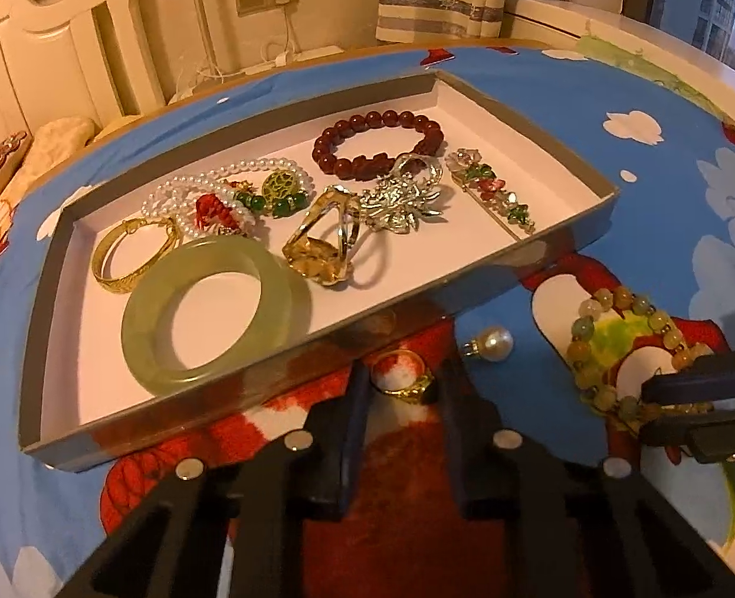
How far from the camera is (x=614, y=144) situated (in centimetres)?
21.9

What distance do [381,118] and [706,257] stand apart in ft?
0.777

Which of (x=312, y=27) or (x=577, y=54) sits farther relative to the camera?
(x=312, y=27)

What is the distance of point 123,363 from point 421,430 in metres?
0.135

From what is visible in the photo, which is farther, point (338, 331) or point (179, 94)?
point (179, 94)

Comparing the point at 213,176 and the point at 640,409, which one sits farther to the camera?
the point at 213,176

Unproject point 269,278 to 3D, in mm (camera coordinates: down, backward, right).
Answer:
(-8, -139, -38)

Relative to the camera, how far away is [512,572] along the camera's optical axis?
0.046m

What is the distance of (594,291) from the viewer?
0.143 metres

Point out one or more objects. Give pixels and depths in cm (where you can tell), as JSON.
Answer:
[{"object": "pearl", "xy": [494, 343], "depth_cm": 12.5}, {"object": "gold ring", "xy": [406, 375]}]

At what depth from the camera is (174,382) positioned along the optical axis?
114 millimetres

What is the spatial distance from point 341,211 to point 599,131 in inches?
9.52

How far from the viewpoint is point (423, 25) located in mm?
629

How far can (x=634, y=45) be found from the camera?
29.5 cm

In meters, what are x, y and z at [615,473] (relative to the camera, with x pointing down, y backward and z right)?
(0.039, -0.059, 0.053)

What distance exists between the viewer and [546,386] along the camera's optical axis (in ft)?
0.399

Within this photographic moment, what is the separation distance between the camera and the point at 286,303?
13.6 cm

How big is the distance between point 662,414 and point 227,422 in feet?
0.560
